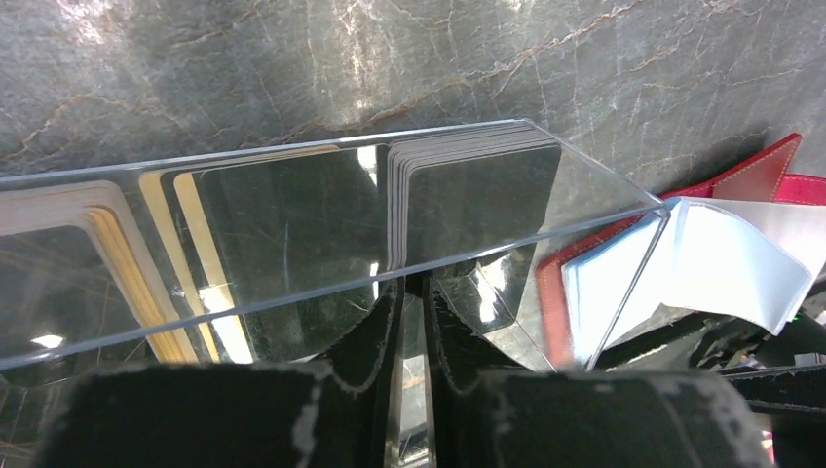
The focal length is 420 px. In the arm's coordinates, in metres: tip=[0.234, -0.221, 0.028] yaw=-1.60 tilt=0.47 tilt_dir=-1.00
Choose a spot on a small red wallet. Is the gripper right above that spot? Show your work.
Small red wallet: at (758, 180)
Spot straight below the gripper: (392, 252)
Gap right in the picture ≈ 0.208 m
Gap up in the picture ≈ -0.007 m, ignoring height (the point only appears above the landing spot because of the viewpoint)
Picture right, in the arm's axes = (cos(yaw), sin(yaw)) = (cos(-1.60), sin(-1.60)) = (-0.029, -1.000)
Picture up, in the arm's axes = (-sin(yaw), cos(yaw)) = (1.000, -0.029)
Move = gap right · picture right + gap up · picture up = 0.208 · (-0.029, -1.000) + (-0.007) · (1.000, -0.029) = (-0.013, -0.208) m
Goal = tip + move = (0.234, -0.221) + (-0.013, -0.208) = (0.221, -0.429) m
Length of the move = √((-0.013)² + (-0.208)²) = 0.208 m
Lined up (within 0.02 m)? 0.208 ≥ 0.02, so no
